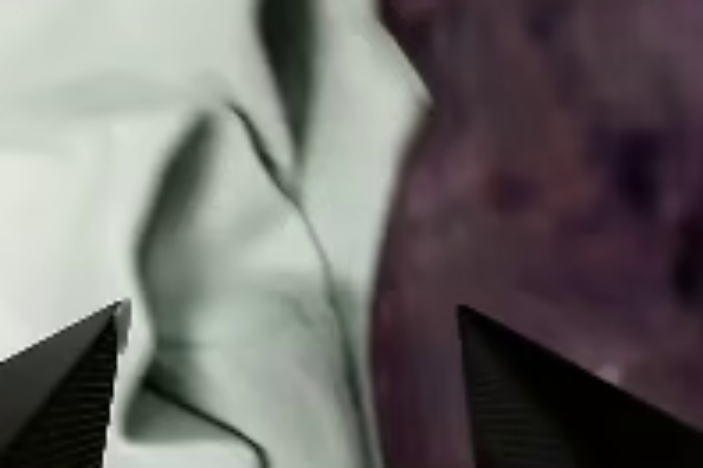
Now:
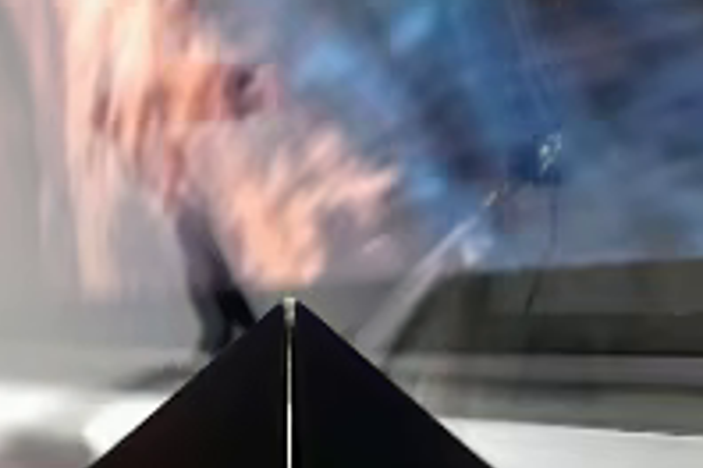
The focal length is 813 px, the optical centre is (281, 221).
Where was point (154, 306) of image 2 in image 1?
out of view
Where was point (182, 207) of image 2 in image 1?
out of view
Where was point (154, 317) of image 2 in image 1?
out of view
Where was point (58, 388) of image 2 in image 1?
out of view
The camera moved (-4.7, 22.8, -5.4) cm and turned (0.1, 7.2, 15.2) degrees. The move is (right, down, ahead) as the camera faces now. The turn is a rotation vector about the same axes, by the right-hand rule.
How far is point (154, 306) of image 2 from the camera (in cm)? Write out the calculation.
Same point in image 1: out of view, so can't triangulate
Depth by eye ≈ 50.0 cm
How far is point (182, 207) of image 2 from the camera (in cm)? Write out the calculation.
Same point in image 1: out of view, so can't triangulate
Depth by eye ≈ 44.9 cm
